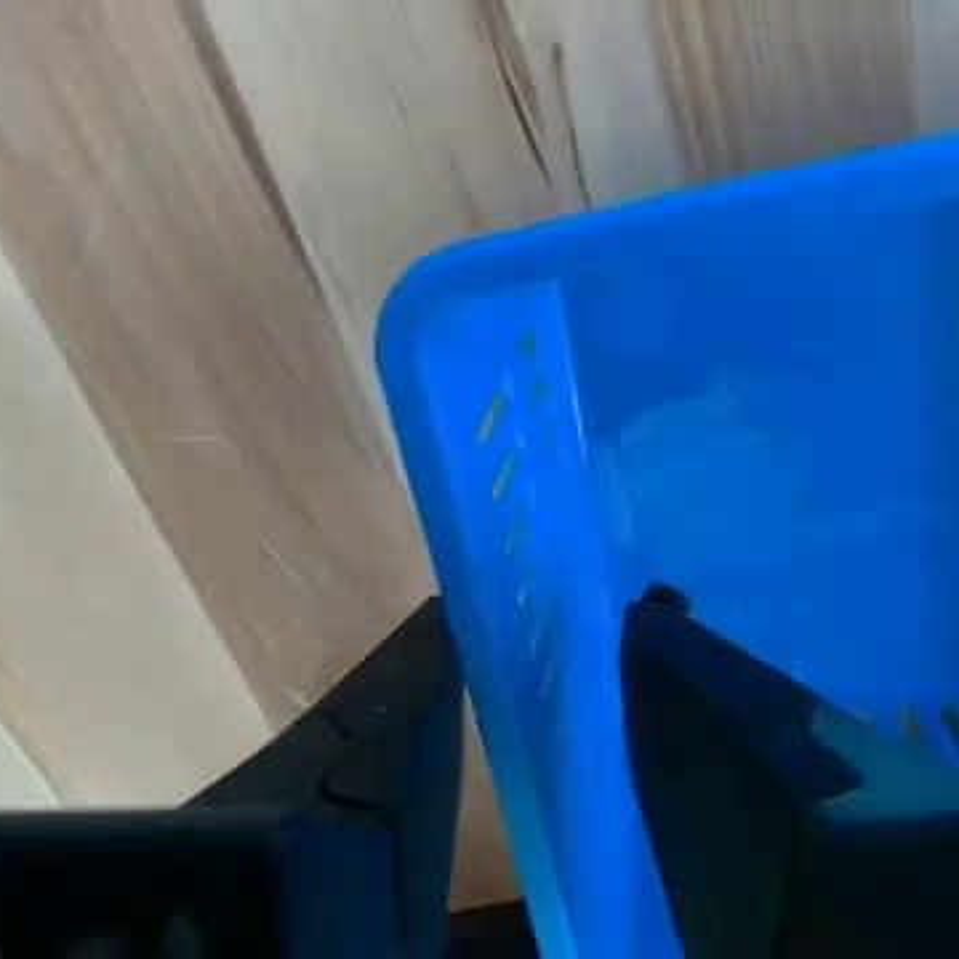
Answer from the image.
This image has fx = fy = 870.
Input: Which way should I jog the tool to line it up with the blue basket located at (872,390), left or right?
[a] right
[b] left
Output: a
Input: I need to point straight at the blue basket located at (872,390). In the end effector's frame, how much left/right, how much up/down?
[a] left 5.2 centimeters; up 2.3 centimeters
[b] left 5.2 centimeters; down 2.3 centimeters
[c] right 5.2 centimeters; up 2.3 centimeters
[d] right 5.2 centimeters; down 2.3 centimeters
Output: c
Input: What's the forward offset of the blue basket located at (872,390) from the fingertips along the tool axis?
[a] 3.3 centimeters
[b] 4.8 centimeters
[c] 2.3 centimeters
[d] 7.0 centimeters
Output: a
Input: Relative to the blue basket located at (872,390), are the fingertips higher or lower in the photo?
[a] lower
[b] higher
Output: a
